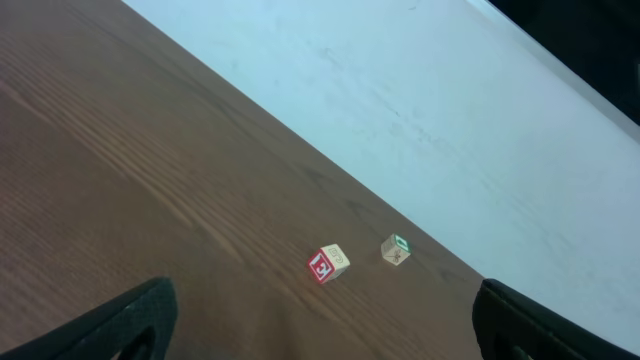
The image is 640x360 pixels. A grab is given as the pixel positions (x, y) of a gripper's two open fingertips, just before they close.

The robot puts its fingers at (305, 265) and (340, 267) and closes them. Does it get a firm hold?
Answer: Yes

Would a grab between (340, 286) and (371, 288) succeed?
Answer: No

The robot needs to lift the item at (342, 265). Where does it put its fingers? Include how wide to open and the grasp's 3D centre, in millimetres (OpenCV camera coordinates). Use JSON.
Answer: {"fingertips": [[312, 240], [334, 300]], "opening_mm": 79, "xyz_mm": [0, 100, 370]}

